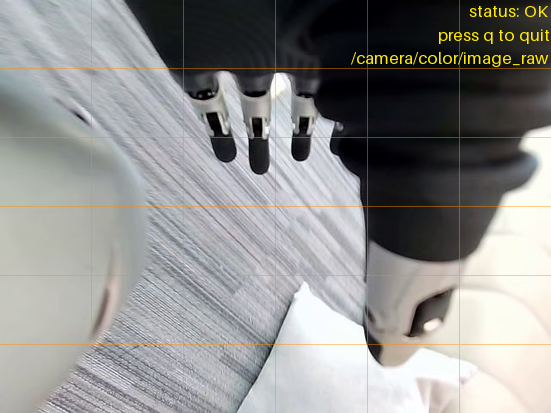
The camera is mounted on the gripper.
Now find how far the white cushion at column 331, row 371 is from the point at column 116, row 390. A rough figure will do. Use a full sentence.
A straight line from the point at column 116, row 390 to the white cushion at column 331, row 371 would be 40cm long.
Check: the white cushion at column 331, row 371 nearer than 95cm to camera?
Yes.
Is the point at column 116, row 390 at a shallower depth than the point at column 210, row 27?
No.
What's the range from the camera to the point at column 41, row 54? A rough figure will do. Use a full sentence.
Seen from the camera, the point at column 41, row 54 lies at a depth of 46cm.
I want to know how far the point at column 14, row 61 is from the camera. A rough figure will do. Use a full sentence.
The z-distance from the camera to the point at column 14, row 61 is 44cm.
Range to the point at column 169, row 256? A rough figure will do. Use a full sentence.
The depth at the point at column 169, row 256 is 54cm.
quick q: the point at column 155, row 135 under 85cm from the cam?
Yes.
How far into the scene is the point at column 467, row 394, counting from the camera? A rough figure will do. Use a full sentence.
The estimated depth of the point at column 467, row 394 from the camera is 49cm.
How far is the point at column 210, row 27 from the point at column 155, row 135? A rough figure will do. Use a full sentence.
A string stretched from the point at column 210, row 27 to the point at column 155, row 135 would measure 57cm.
